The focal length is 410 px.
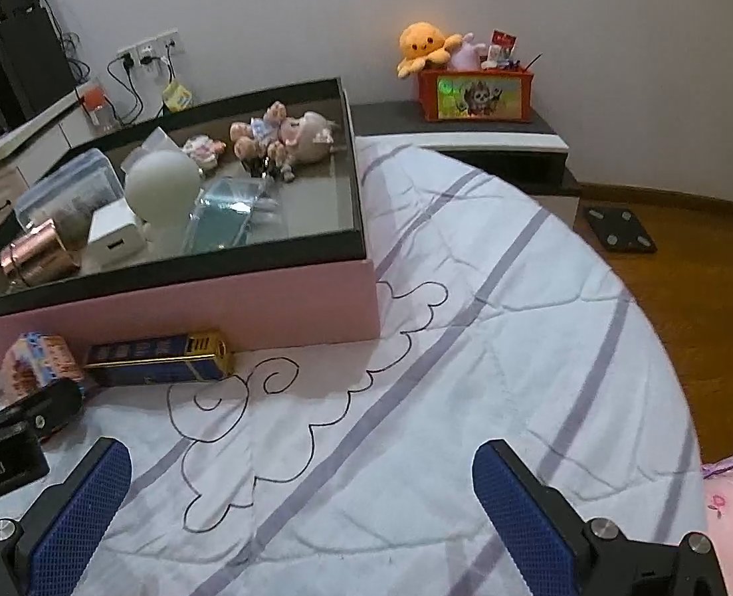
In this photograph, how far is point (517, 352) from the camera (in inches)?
6.88

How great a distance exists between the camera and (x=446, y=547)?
0.120 metres

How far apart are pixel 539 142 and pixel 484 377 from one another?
103.9 centimetres

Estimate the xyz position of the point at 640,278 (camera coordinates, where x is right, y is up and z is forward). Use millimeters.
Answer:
(939, 84, 1168)

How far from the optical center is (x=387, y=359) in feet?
0.588

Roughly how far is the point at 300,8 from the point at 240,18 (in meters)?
0.193

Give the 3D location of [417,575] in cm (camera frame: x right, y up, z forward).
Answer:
(2.1, -9.1, 11.4)

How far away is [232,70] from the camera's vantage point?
3.800 feet

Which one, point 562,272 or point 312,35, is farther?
point 312,35

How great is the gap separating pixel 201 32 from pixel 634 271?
1620 millimetres

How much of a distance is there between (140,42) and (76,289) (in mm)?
1375

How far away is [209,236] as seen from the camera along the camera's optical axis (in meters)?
0.184

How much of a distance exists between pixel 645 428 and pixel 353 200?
0.163 m

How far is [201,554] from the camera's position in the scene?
121 mm

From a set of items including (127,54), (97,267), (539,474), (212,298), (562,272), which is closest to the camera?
(539,474)

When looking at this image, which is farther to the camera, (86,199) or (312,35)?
(312,35)

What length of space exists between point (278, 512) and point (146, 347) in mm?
101

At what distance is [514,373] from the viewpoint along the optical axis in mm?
167

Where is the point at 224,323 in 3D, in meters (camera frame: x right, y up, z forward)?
(-0.063, -0.011, 0.175)

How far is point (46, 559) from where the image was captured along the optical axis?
0.049m

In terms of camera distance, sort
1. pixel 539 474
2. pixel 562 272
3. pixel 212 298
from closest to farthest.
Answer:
pixel 539 474 → pixel 212 298 → pixel 562 272

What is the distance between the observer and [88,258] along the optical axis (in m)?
0.260

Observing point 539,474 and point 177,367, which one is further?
point 177,367
